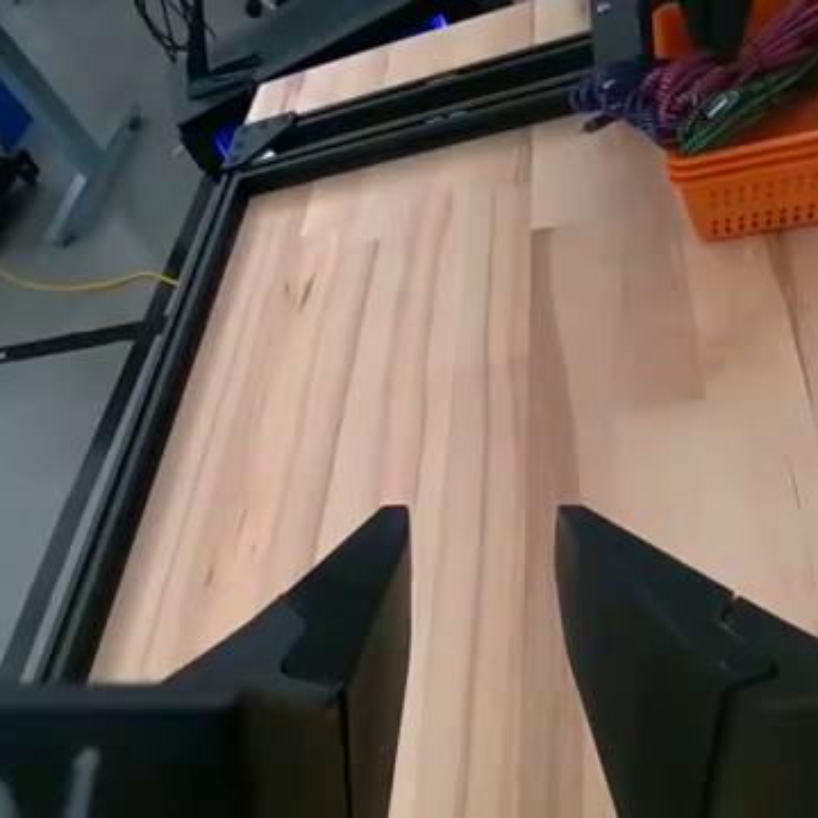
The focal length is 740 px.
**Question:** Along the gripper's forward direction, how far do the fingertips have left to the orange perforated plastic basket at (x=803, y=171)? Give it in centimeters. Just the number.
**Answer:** 29.2

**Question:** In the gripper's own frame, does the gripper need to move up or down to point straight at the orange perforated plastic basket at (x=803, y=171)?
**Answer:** up

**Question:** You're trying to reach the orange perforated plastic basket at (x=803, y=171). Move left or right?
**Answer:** right

